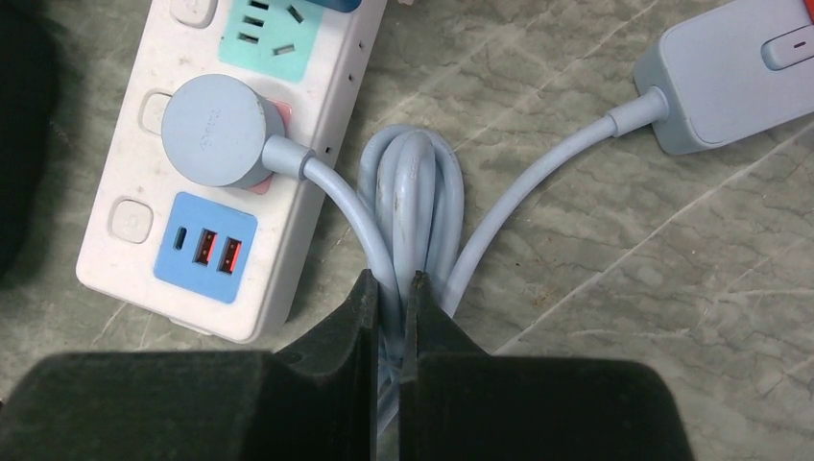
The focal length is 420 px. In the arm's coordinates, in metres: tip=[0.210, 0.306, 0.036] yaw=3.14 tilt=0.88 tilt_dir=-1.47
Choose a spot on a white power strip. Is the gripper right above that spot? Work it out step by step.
White power strip: pixel (142, 184)
Where the gripper would land: (409, 273)
Error right in the picture ≈ -0.096 m
Error up in the picture ≈ 0.036 m
Picture right, in the arm's axes = (cos(yaw), sin(yaw)) = (cos(3.14), sin(3.14)) = (-1.000, 0.002)
Picture up, in the arm's axes = (-sin(yaw), cos(yaw)) = (-0.002, -1.000)
Move = error right * picture right + error up * picture up = -0.096 * (-1.000, 0.002) + 0.036 * (-0.002, -1.000) = (0.096, -0.036) m
Target = tip + move = (0.210, 0.306) + (0.096, -0.036) = (0.306, 0.270) m
Distance to move = sqrt(0.096^2 + (-0.036)^2) = 0.103 m
Lined up (within 0.02 m)? 0.103 >= 0.02, so no
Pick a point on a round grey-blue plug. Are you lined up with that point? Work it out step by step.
Round grey-blue plug: pixel (222, 119)
Where the gripper would land: (409, 273)
Error right in the picture ≈ -0.053 m
Error up in the picture ≈ 0.054 m
Picture right, in the arm's axes = (cos(yaw), sin(yaw)) = (cos(3.14), sin(3.14)) = (-1.000, 0.002)
Picture up, in the arm's axes = (-sin(yaw), cos(yaw)) = (-0.002, -1.000)
Move = error right * picture right + error up * picture up = -0.053 * (-1.000, 0.002) + 0.054 * (-0.002, -1.000) = (0.053, -0.054) m
Target = tip + move = (0.210, 0.306) + (0.053, -0.054) = (0.263, 0.252) m
Distance to move = sqrt(0.053^2 + (-0.054)^2) = 0.076 m
Lined up (within 0.02 m)? 0.076 >= 0.02, so no
